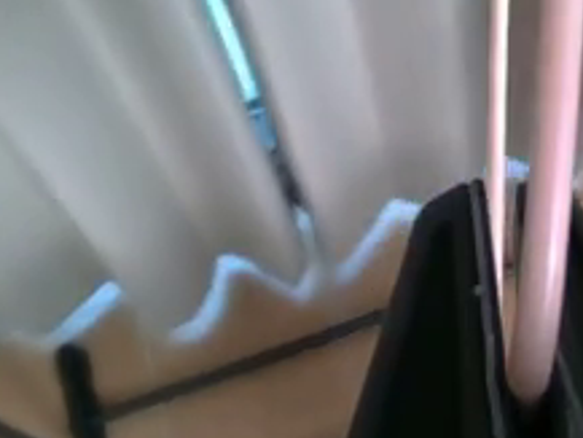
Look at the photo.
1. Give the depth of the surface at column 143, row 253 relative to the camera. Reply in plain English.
The surface at column 143, row 253 appears at a camera distance of 117.4 cm.
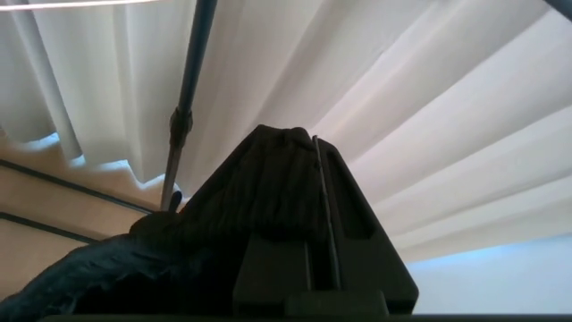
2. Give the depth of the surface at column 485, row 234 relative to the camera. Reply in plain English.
The surface at column 485, row 234 appears at a camera distance of 91.3 cm.
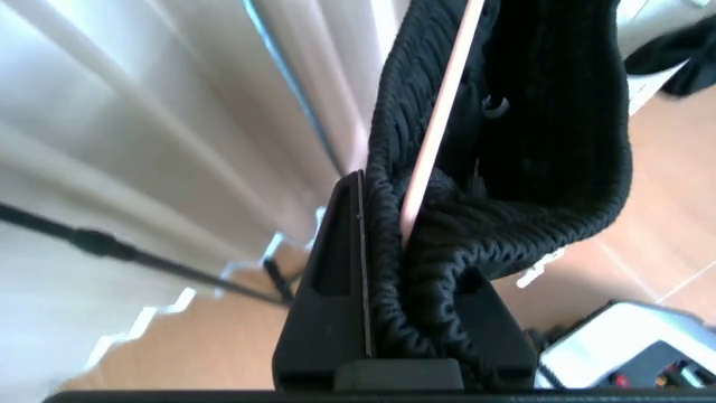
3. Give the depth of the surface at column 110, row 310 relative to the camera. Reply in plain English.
The surface at column 110, row 310 appears at a camera distance of 109.0 cm.
